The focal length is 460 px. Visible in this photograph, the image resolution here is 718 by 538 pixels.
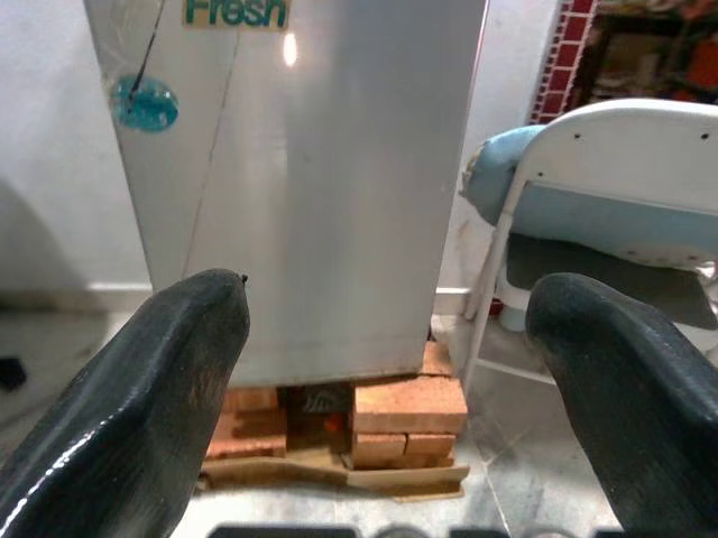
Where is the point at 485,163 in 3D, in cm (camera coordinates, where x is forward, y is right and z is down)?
(80.6, 21.9, -18.9)

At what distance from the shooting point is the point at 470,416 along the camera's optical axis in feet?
3.373

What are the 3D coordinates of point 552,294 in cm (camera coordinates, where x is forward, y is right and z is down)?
(9.8, 4.1, 0.5)

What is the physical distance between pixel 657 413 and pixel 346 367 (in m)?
0.801

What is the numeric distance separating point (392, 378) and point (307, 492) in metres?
0.276

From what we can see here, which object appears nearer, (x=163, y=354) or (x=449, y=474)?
(x=163, y=354)

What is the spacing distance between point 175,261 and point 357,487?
0.556 m

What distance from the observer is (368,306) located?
2.547 ft

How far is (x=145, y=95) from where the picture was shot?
546 mm

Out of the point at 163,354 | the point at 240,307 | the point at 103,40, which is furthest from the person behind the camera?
the point at 103,40

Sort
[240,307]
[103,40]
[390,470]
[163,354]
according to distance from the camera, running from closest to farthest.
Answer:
[163,354] < [240,307] < [103,40] < [390,470]

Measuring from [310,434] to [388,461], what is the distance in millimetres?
179

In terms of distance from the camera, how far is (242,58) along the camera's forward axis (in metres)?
0.534

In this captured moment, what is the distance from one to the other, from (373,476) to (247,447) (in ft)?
0.818

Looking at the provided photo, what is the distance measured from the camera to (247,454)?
0.883 metres

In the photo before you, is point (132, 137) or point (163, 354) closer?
point (163, 354)

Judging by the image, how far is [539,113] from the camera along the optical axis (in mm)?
1019

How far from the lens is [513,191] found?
0.787m

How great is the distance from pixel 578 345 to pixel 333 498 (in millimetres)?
899

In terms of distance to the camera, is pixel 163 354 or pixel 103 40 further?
pixel 103 40

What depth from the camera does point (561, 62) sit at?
3.149 feet

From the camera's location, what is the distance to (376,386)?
0.859 meters

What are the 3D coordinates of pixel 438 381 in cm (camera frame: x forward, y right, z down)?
(86.9, 14.6, 21.4)
